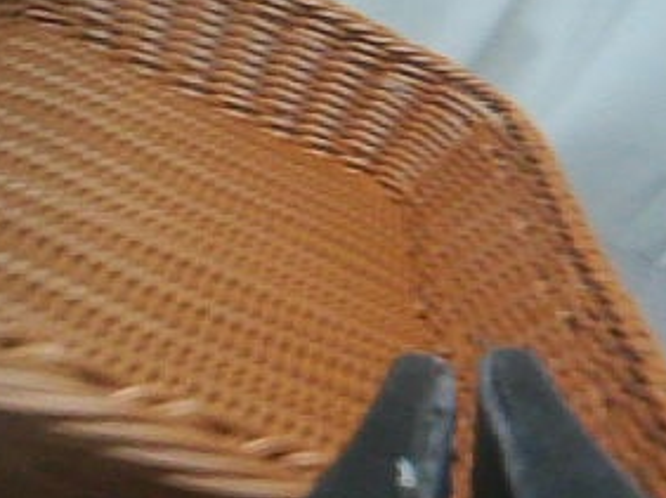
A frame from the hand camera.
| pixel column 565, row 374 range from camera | 34 cm. |
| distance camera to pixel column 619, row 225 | 67 cm. |
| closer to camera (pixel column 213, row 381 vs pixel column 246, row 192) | Pixel column 213, row 381. |
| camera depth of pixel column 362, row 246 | 43 cm. |
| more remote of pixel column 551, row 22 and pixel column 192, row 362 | Pixel column 551, row 22. |
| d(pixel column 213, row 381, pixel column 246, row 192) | 12 cm. |
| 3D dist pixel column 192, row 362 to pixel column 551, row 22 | 39 cm. |
